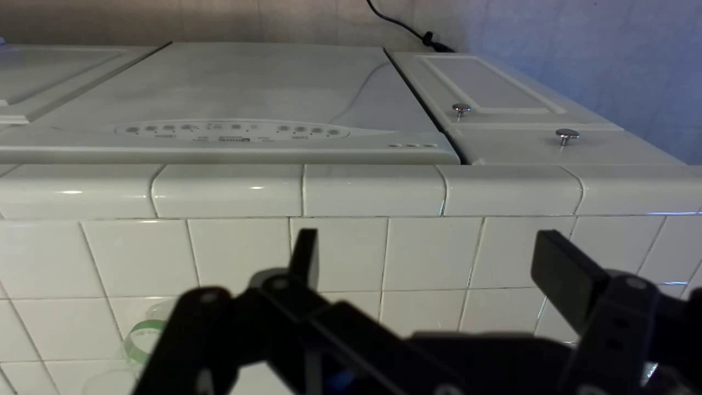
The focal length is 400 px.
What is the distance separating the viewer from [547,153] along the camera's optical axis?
522mm

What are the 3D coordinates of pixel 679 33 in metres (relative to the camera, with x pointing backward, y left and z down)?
(-1.213, -0.987, -0.498)

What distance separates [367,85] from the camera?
30.73 inches

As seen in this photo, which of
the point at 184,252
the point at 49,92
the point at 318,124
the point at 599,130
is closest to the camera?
the point at 184,252

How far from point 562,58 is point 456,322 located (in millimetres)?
1037

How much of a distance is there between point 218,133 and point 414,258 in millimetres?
301

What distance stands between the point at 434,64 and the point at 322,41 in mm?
370

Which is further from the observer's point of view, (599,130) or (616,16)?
(616,16)

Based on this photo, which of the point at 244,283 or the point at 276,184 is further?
the point at 244,283

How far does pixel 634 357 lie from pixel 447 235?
39.6 cm

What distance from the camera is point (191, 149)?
47.9cm

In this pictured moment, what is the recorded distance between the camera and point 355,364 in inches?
3.17

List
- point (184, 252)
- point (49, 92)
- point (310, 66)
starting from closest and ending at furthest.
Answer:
point (184, 252), point (49, 92), point (310, 66)

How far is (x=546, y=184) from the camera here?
1.483ft

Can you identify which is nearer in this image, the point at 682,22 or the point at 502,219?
the point at 502,219

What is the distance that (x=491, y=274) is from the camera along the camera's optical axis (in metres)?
0.510

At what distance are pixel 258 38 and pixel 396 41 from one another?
1.305 ft

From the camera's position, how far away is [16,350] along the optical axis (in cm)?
51.8

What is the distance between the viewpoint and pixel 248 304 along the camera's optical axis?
4.48 inches

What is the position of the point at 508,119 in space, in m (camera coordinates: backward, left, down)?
(-0.630, -0.244, -0.124)

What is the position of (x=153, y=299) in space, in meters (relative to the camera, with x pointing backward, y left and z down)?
(-0.491, 0.243, 0.124)

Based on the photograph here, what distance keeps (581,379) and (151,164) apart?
467 millimetres

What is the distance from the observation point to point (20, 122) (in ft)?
1.833
